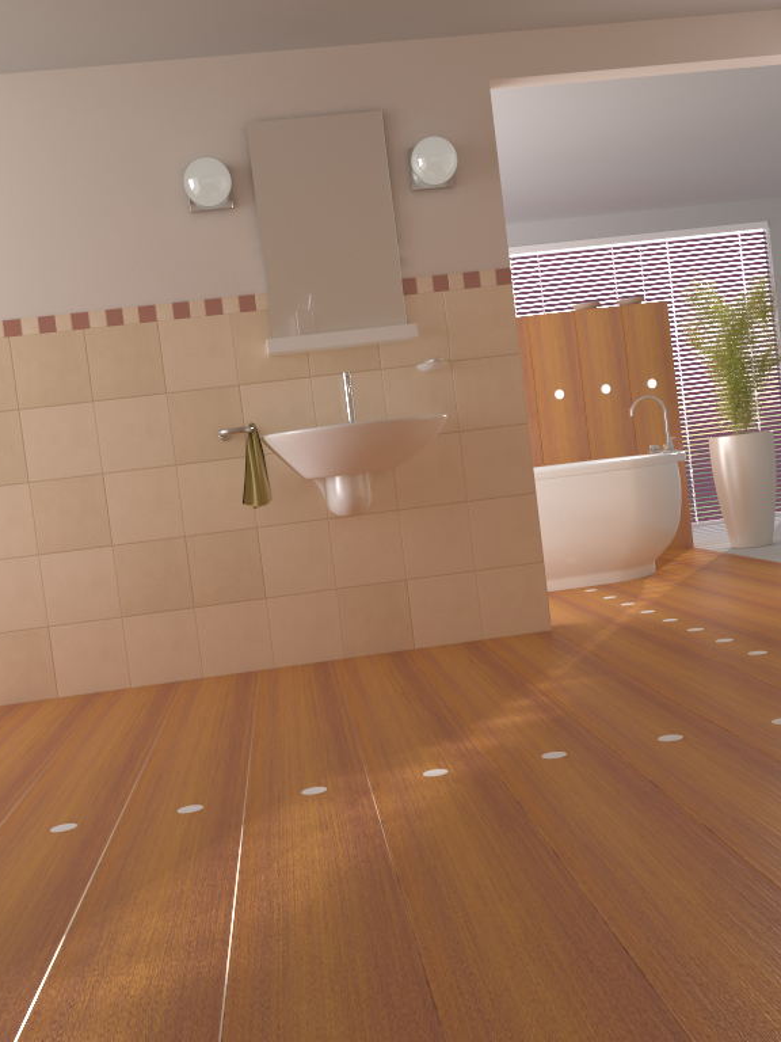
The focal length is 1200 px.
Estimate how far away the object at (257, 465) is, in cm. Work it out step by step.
Opposite edges: (253, 423), (253, 508)
Physical size ~ 30.3 cm
Apparent size = 508 - 423 = 85 px
Depth = focal length * physical size / apparent size = 1200 * 30.3 / 85 = 427.8 cm
